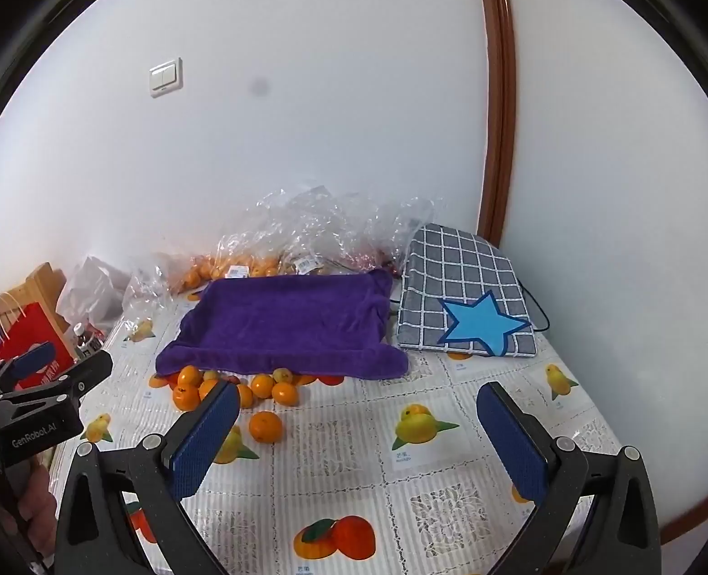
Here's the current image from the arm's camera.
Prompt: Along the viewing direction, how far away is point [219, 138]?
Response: About 0.532 m.

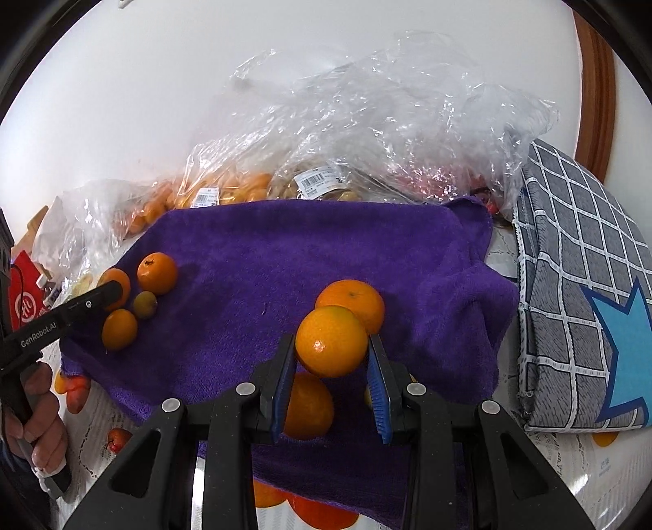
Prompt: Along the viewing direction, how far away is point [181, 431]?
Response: About 0.054 m.

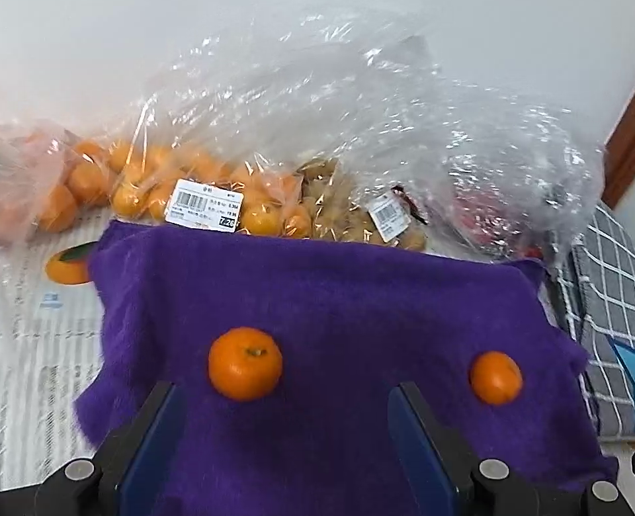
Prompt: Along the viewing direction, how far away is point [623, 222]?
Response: About 0.570 m.

